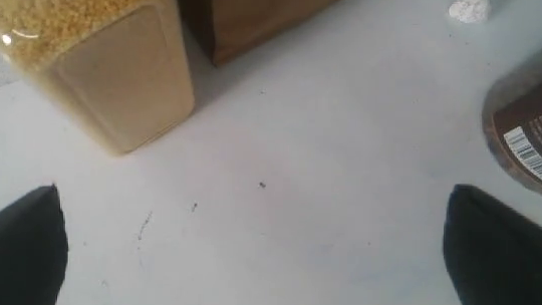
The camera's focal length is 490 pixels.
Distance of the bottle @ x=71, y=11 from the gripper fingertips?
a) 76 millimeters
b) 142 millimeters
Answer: a) 76 millimeters
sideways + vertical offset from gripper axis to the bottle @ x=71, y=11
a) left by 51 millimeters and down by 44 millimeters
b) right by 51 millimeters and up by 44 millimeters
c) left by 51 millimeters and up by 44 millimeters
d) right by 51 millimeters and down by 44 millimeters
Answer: c) left by 51 millimeters and up by 44 millimeters
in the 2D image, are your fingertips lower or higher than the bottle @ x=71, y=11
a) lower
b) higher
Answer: a) lower
